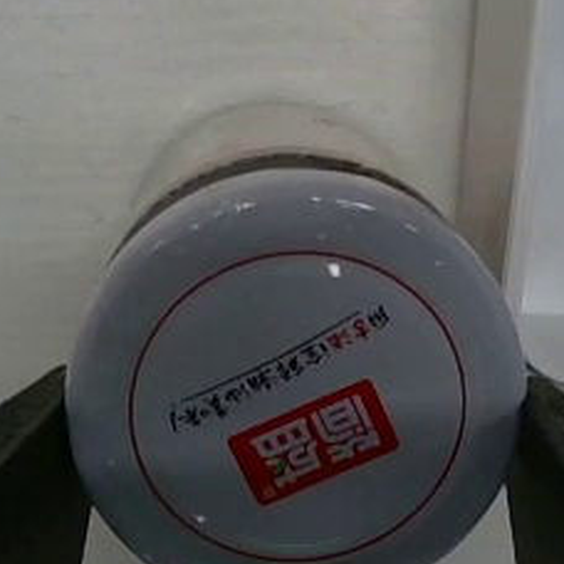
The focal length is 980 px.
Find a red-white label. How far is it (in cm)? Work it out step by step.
Pixel: (337, 431)
Edges: (243, 474), (384, 412)
Size in the image = √((384 - 243)² + (474 - 412)²) = 154 px
Physical size ≈ 2.0 cm
Depth = focal length · physical size / size in the image = 980 · 2.0 / 154 = 12.7 cm
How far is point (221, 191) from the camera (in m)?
0.122
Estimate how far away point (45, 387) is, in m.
0.134
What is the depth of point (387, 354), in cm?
12.4
